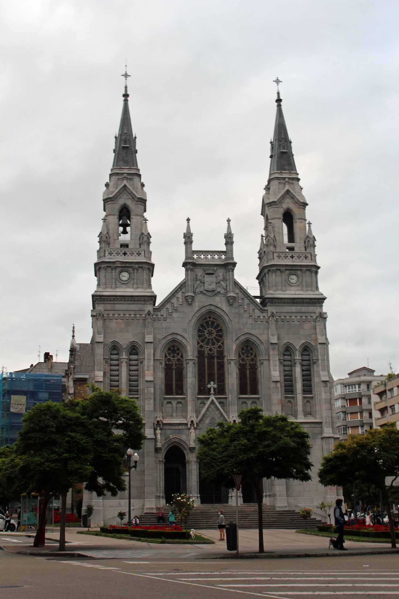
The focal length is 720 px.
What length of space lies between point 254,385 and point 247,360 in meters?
2.09

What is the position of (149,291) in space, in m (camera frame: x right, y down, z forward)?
(-3.91, -0.64, 56.81)

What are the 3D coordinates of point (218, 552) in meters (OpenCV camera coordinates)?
(0.75, 9.92, 28.31)

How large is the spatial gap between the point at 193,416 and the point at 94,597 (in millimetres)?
40798

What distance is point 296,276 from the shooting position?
194 feet

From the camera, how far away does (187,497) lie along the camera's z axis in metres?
48.1

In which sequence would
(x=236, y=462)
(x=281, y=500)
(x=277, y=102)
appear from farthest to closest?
(x=277, y=102), (x=281, y=500), (x=236, y=462)

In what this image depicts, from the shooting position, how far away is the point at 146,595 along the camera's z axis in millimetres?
13672

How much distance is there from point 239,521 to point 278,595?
37.1 meters

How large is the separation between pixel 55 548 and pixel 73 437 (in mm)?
4683

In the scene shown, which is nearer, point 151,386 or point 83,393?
point 151,386

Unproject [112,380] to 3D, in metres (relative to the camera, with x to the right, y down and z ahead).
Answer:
(-6.62, 6.19, 55.03)

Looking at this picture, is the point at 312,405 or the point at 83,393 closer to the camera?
the point at 312,405

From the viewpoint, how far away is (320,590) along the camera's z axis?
13.7m

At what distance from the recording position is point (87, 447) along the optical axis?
31297 millimetres

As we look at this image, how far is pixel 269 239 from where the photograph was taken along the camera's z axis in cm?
5959

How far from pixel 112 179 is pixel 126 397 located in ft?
98.6

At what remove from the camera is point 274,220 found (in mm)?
60875

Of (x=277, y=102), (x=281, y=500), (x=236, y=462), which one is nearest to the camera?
(x=236, y=462)

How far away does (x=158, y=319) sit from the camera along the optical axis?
56.5m

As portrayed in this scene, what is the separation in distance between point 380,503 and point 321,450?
2330 centimetres

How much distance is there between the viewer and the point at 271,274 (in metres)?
58.8
